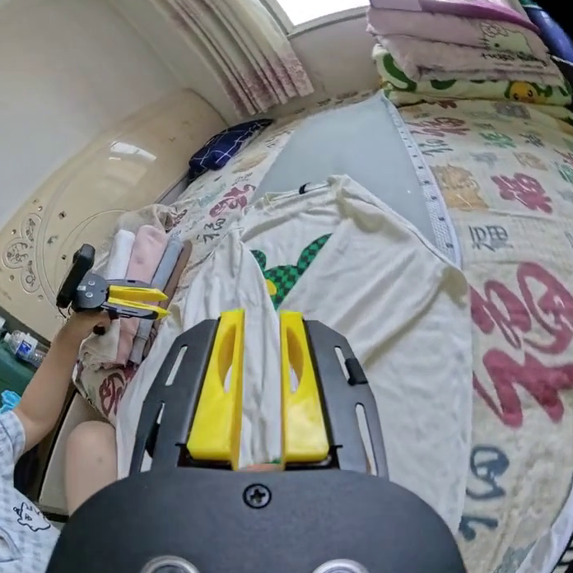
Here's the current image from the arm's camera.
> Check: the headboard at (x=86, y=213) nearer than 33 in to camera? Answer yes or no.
No
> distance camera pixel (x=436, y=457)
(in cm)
22.5 cm from the camera.
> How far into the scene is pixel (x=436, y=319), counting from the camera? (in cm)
34.6 cm from the camera.
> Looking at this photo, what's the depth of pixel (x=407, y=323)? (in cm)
Pixel (x=407, y=323) sits about 36.4 cm away.
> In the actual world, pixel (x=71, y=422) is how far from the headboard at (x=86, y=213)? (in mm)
1427 mm
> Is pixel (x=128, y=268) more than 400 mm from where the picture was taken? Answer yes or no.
Yes
